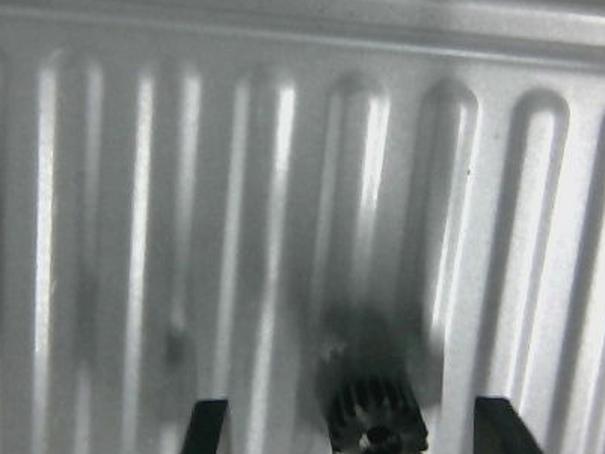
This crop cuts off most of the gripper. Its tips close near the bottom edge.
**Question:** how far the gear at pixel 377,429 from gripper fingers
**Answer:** 0.8 centimetres

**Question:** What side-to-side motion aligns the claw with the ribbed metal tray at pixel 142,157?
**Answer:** left 4.5 centimetres

